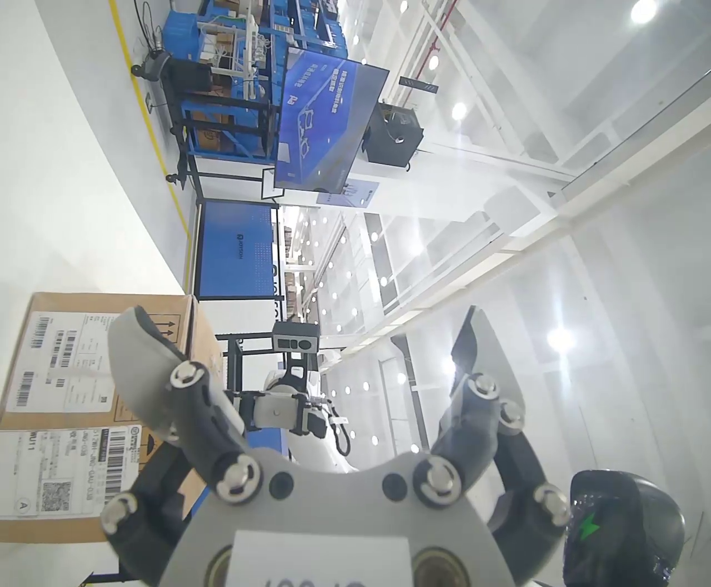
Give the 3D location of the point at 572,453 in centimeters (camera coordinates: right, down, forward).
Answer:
(337.3, 224.6, 360.0)

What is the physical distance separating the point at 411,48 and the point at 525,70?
1.727 metres

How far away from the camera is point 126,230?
1.546 ft

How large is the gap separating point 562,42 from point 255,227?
186.92 inches

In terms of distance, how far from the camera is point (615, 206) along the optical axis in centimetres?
377.3

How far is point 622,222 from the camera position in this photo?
3.677 metres

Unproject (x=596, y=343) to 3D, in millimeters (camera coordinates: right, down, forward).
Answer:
(3863, 679, 3790)

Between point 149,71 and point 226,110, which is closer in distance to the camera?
point 149,71

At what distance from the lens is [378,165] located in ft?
12.876

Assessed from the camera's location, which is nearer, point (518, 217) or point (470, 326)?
point (470, 326)

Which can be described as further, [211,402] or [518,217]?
[518,217]

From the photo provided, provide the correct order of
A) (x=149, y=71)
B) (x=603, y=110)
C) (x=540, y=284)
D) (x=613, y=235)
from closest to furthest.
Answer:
(x=149, y=71), (x=603, y=110), (x=613, y=235), (x=540, y=284)

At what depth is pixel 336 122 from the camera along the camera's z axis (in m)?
2.463

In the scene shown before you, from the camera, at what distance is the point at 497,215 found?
4477 mm

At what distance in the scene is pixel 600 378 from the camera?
3.634m

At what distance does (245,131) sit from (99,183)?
2.743 metres

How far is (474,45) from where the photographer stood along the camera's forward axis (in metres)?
3.863

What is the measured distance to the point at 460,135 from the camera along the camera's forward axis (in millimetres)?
4308

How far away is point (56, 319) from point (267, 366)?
305.8 centimetres

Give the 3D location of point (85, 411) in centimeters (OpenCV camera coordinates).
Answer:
(-21.6, 9.6, 21.2)

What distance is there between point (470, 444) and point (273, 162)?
382.8cm

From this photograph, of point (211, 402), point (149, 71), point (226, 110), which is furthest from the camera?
point (226, 110)

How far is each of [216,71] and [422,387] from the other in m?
5.425
